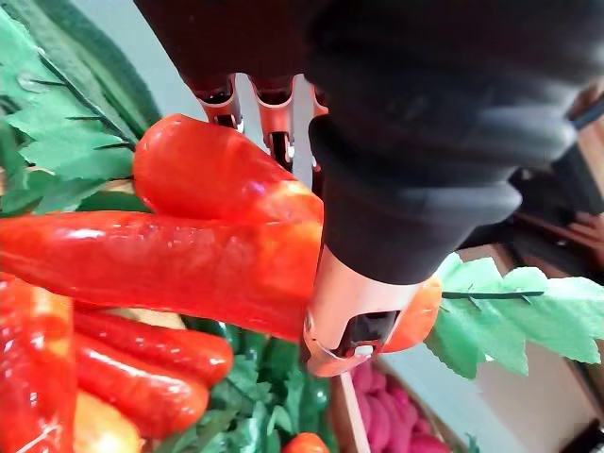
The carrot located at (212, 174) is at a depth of 0.12 meters.
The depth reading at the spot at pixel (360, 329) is 0.08 meters.
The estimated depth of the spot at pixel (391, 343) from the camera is 0.12 meters.
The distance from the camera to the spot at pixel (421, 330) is 0.12 meters.
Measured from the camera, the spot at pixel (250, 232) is 0.11 meters away.
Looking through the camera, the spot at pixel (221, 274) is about 0.11 meters away.
